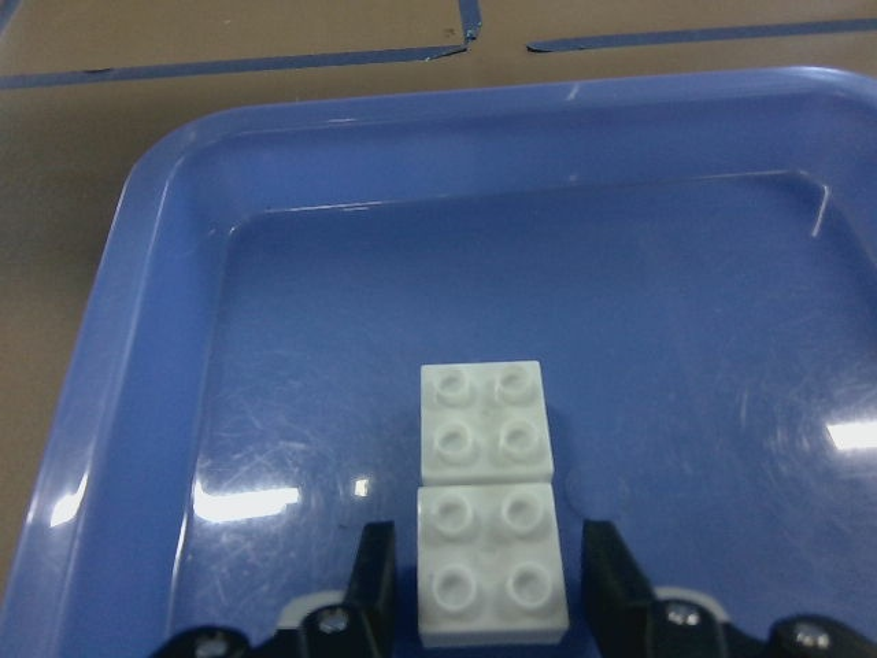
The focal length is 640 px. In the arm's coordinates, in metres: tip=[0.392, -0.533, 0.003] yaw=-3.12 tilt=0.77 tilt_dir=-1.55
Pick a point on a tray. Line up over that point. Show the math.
Tray: pixel (662, 239)
Going straight down, the gripper lands at: (488, 558)
Error right in the image ≈ 0.066 m
Error up in the image ≈ 0.106 m
Image right, in the arm's axes = (cos(yaw), sin(yaw)) = (cos(-3.12), sin(-3.12)) = (-1.000, -0.022)
Image up, in the arm's axes = (-sin(yaw), cos(yaw)) = (0.022, -1.000)
Move = error right × image right + error up × image up = 0.066 × (-1.000, -0.022) + 0.106 × (0.022, -1.000) = (-0.064, -0.107) m
Goal = tip + move = (0.392, -0.533) + (-0.064, -0.107) = (0.328, -0.640) m
Distance to move = √((-0.064)² + (-0.107)²) = 0.125 m
Lined up before moving (within 0.02 m)? 0.125 ≥ 0.02, so no
